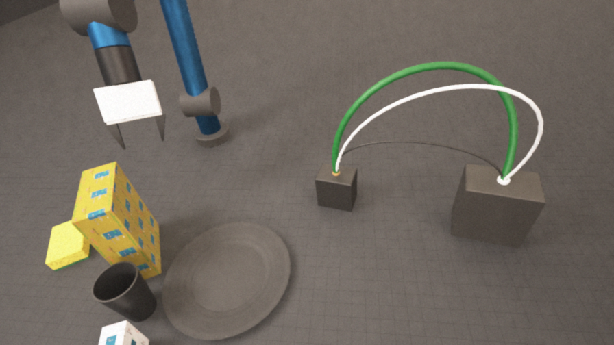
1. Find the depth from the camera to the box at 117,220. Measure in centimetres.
55.7
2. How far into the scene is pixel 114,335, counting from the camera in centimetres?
50.2
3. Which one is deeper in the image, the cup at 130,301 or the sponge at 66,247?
sponge
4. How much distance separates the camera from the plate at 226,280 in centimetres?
64.4
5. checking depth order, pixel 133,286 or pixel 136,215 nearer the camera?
pixel 133,286
